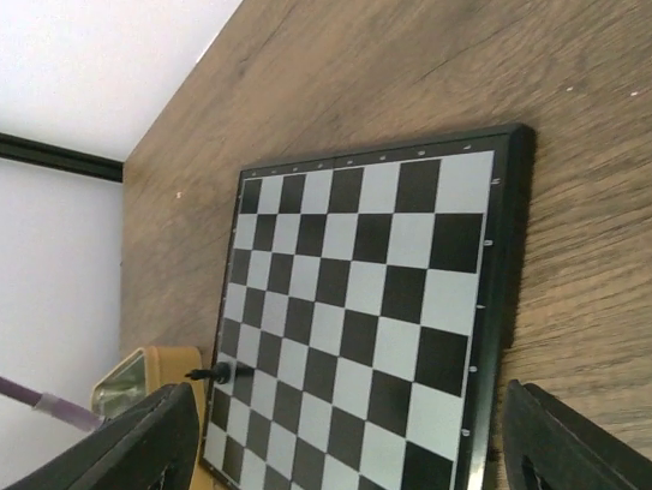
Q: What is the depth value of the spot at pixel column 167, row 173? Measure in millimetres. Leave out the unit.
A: 637
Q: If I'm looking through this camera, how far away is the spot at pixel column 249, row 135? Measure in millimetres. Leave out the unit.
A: 478
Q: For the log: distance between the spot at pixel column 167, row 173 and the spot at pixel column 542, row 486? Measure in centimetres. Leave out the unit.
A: 63.6
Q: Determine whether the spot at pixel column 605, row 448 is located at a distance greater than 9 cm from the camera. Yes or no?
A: no
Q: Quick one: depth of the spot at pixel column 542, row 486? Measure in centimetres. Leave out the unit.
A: 6.5
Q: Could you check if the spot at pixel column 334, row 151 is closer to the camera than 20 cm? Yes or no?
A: no
